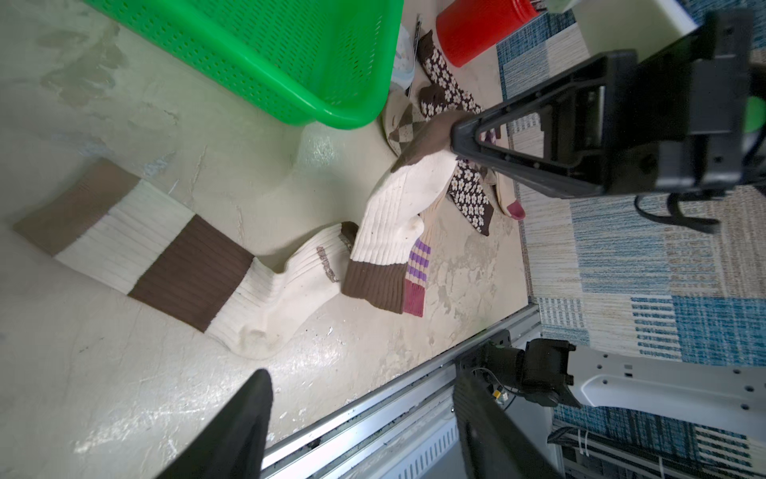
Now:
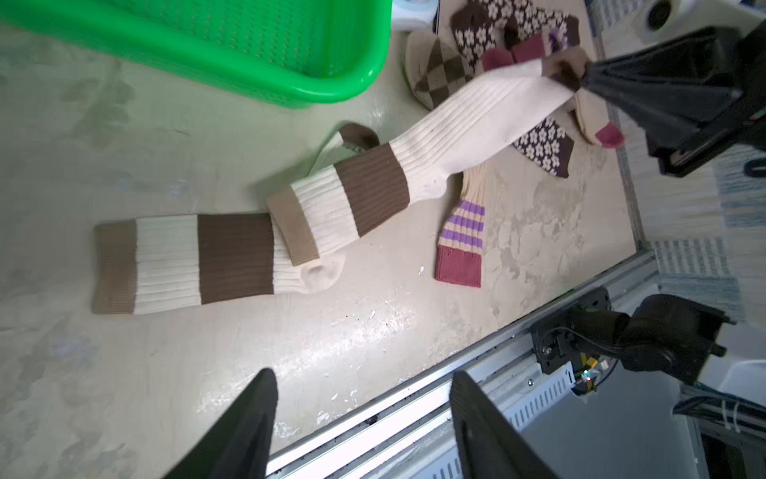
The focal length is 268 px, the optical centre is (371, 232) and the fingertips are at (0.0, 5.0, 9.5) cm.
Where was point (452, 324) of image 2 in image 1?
[396, 349]
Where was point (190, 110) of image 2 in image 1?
[184, 96]
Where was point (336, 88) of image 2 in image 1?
[344, 115]
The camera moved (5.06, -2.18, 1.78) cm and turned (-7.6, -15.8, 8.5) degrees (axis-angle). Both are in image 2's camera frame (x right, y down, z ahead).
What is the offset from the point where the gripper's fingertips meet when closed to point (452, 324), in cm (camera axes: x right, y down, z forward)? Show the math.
Same point in image 1: (396, 349)
Lens distortion: small
With the camera's turn undone = (396, 349) rotated by (7.6, 15.8, -8.5) degrees = (487, 305)
Shift in x = 487 - 452 = 35 px
Pixels from centre = 487 - 371 = 116 px
Depth = (focal length * move right - pixels from centre * move ahead) / shift = (268 * 5.06 - 116 * 1.78) / 35 = (1356.08 - 206.48) / 35 = 1149.6 / 35 = 32.8 cm
Right of the camera ≈ 10.0 cm
Down from the camera ≈ 10.6 cm
Offset = (right, down, depth) - fingertips = (10.0, 10.6, 32.8) - (0.0, 5.0, 9.5) = (10.0, 5.6, 23.3) cm
Would closing now pinch that exact spot? no
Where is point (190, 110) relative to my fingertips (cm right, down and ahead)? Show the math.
Same point in image 1: (184, 96)
Lens distortion: small
With the camera's turn undone = (184, 96) rotated by (7.6, 15.8, -8.5) degrees = (252, 95)
Shift in x = 252 - 190 = 62 px
Pixels from centre = 252 - 371 = -119 px
Depth = (focal length * move right - pixels from centre * move ahead) / shift = (268 * 5.06 - (-119) * 1.78) / 62 = (1356.08 - (-211.82)) / 62 = 1567.9 / 62 = 25.3 cm
Right of the camera ≈ -17.0 cm
Down from the camera ≈ -10.8 cm
Offset = (right, down, depth) - fingertips = (-17.0, -10.8, 25.3) - (0.0, 5.0, 9.5) = (-17.0, -15.8, 15.8) cm
Would closing now pinch that exact spot? no
